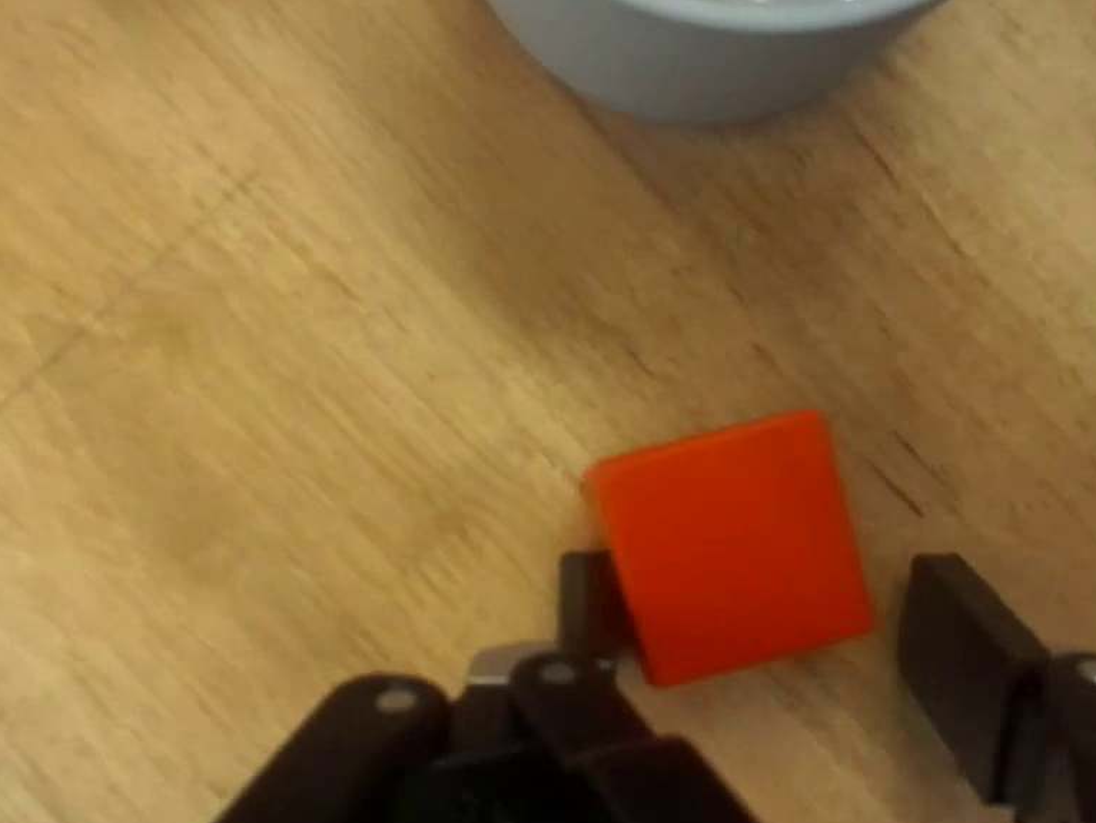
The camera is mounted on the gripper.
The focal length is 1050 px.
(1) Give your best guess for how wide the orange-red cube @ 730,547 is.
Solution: Best guess: 1.3 inches.
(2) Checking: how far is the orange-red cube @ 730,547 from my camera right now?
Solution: It's 5.6 inches away.
